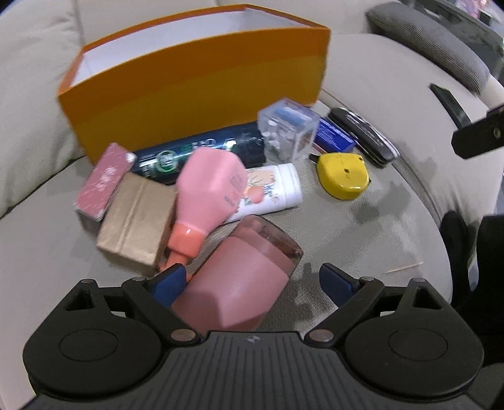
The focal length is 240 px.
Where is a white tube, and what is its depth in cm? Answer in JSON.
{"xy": [271, 189], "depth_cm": 20.2}
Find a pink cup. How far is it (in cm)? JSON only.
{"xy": [239, 284], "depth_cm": 14.2}
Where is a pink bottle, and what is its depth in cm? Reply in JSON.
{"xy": [208, 189], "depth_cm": 16.8}
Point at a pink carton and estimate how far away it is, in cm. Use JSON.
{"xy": [104, 180], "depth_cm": 14.8}
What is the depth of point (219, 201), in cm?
17.3
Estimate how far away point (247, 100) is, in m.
0.242
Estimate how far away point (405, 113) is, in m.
0.308
